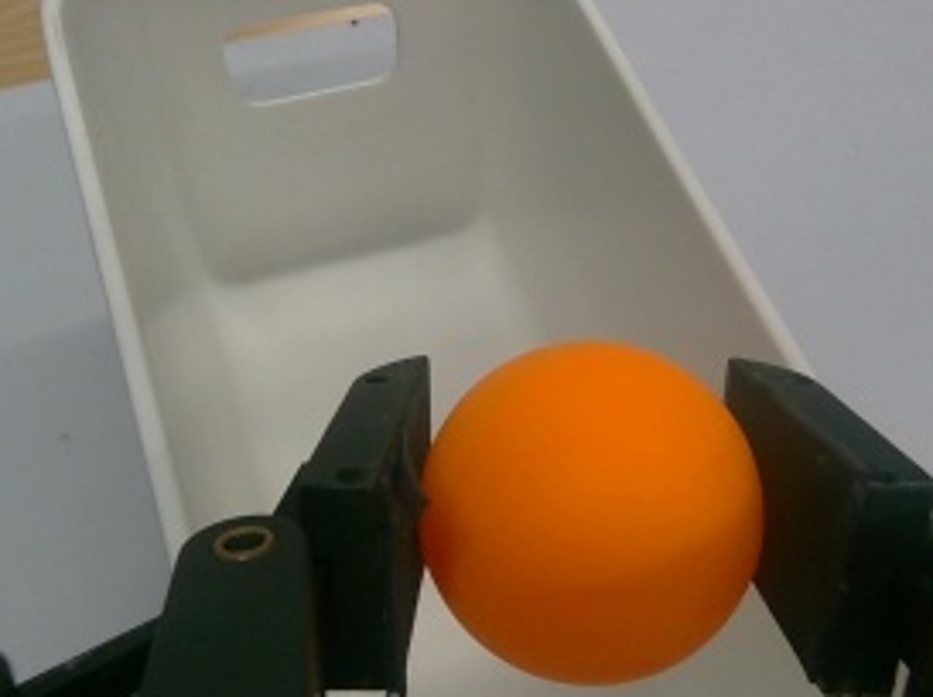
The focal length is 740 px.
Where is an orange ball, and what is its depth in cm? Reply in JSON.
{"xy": [589, 476], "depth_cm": 8.0}
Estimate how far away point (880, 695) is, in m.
0.080
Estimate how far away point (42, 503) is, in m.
0.196
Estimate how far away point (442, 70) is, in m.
0.187
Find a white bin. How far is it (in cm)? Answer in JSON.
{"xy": [387, 182], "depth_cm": 21.1}
